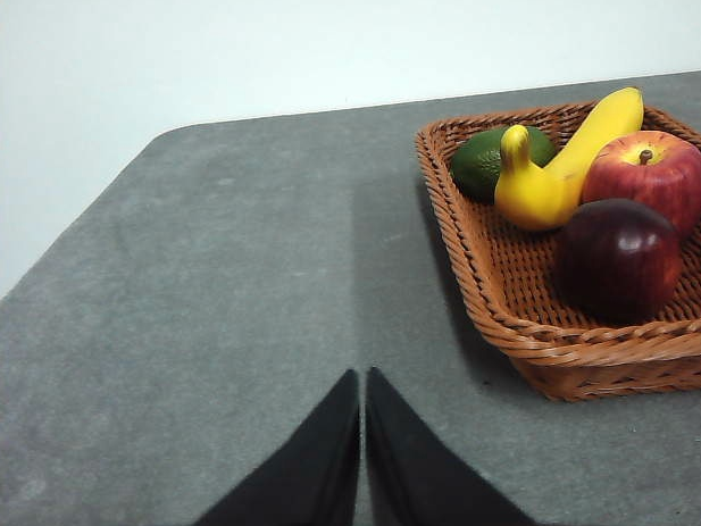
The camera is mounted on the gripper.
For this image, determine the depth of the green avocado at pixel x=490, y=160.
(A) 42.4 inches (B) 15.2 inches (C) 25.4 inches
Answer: (B) 15.2 inches
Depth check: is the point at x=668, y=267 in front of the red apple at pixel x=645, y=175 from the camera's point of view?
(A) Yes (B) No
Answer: (A) Yes
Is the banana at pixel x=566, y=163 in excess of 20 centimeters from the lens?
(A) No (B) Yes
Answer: (B) Yes
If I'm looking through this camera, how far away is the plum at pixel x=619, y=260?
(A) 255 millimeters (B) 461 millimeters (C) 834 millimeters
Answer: (A) 255 millimeters
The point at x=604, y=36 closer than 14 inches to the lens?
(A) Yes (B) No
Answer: (B) No
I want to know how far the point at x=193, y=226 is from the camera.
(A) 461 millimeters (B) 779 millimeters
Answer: (A) 461 millimeters
